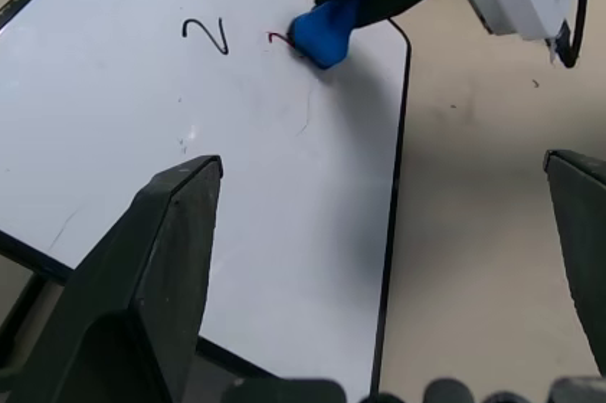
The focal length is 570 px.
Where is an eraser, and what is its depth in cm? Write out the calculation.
Position in the image: (326, 32)
Opposite edges: (300, 15), (351, 31)
Size in the image = sqrt((351 - 300)**2 + (31 - 15)**2) = 53 px
Real size ~ 3.0 cm
Distance = focal length * real size / size in the image = 570 * 3.0 / 53 = 32.3 cm
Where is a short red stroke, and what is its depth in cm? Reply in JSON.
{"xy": [284, 38], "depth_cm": 30.9}
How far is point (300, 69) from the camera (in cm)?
30.8
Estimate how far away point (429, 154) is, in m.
0.346
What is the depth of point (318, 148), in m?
0.288
